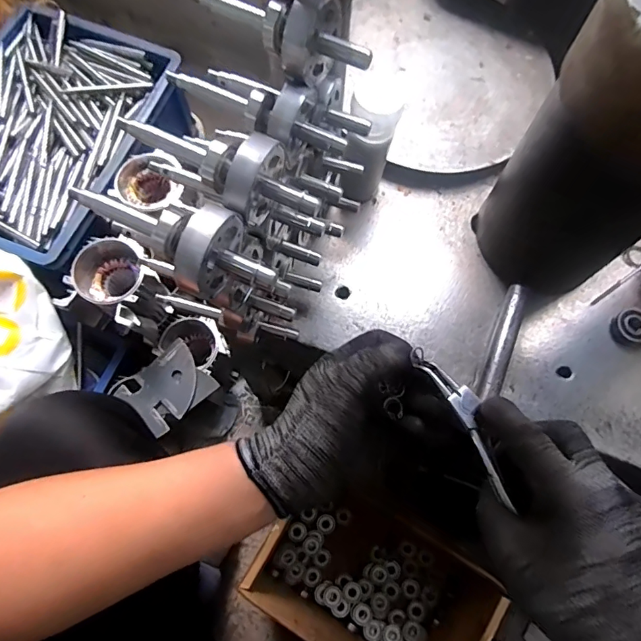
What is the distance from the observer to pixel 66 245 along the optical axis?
2.189 feet

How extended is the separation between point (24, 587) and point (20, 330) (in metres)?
0.44

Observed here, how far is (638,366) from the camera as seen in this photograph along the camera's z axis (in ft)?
1.46

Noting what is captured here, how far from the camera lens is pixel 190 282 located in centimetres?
25.7

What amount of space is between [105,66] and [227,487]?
74.3 centimetres

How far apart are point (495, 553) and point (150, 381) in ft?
1.91

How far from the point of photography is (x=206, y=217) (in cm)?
25.4

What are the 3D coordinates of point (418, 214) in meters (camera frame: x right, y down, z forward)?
(0.104, -0.111, 0.500)

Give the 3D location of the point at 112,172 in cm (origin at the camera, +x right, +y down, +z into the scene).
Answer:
(-30.5, -21.5, 70.8)

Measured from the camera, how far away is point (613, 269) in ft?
1.58

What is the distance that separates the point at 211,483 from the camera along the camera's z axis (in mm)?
312

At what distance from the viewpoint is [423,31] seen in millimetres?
559

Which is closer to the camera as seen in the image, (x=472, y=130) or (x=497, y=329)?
(x=497, y=329)

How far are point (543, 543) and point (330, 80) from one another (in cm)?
33.6

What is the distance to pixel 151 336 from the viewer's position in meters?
0.71

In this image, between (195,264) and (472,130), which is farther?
(472,130)

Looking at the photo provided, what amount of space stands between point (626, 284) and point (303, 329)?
33.3 centimetres

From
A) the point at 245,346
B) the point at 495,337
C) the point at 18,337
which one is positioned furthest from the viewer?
the point at 245,346

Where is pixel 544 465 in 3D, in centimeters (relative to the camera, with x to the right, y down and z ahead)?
(13.4, 8.7, 27.3)

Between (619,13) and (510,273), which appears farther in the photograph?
(510,273)

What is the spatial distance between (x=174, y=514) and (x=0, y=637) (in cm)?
13.1

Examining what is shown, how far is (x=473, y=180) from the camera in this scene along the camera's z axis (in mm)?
507

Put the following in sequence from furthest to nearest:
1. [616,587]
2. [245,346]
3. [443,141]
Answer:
[245,346] → [443,141] → [616,587]
